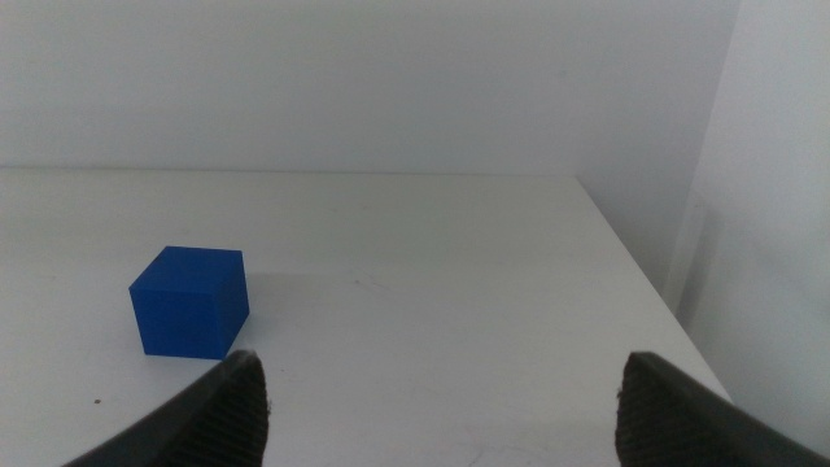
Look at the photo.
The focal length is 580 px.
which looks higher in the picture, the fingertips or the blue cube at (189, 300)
the blue cube at (189, 300)
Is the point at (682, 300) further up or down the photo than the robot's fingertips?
up
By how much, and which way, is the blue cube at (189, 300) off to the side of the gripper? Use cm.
left by 14.0
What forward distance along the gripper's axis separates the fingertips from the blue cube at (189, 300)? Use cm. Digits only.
21.3
